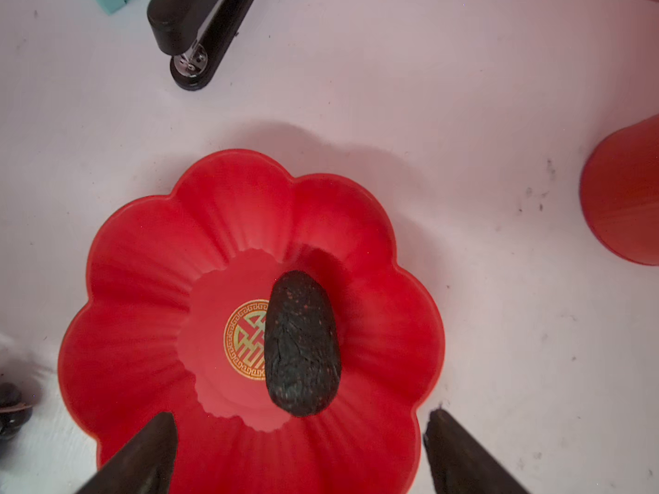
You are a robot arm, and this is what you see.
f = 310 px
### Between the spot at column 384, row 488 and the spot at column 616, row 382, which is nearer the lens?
That's the spot at column 384, row 488.

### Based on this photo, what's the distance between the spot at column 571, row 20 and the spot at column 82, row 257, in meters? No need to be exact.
Roughly 0.45 m in a straight line.

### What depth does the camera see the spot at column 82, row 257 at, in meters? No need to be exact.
Approximately 0.25 m.

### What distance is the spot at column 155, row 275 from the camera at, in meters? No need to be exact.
It's about 0.23 m away.

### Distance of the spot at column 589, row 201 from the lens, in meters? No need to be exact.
0.26 m or so.

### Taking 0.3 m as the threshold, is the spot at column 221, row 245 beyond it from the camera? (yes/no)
no

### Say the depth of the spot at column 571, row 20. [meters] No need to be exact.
Looks like 0.28 m.

